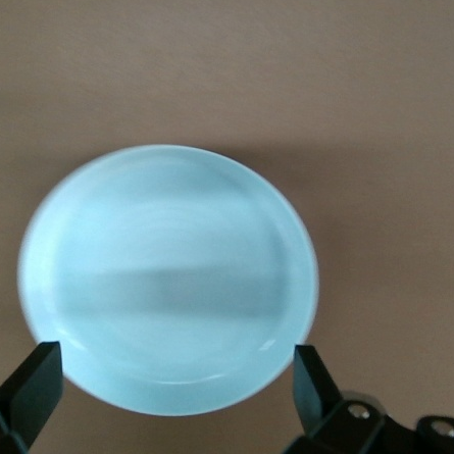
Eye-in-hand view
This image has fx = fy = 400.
Question: Operator check: the whole plate seen at <169, 281> left or right of TCP?
Answer: left

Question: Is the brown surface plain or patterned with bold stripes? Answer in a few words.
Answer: Plain, with no bold stripes

Question: At what distance from the camera does the whole plate seen at <169, 281> appear (cm)? Spell it out.
Answer: twenty-six centimetres

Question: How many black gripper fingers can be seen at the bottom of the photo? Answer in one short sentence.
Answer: There are two black gripper fingers.

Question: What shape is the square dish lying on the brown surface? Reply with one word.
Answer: Round

